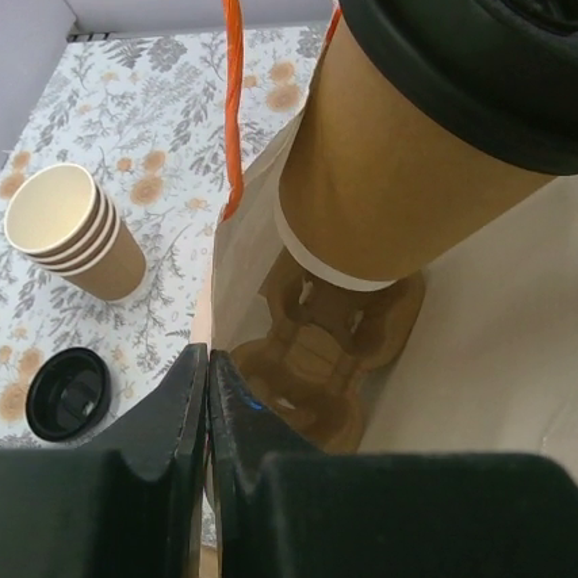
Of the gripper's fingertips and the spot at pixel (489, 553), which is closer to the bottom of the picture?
The spot at pixel (489, 553)
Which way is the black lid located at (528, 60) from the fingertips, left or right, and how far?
Right 70 mm
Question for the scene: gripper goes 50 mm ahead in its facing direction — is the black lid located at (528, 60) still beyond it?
No
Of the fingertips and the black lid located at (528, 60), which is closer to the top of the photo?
The black lid located at (528, 60)
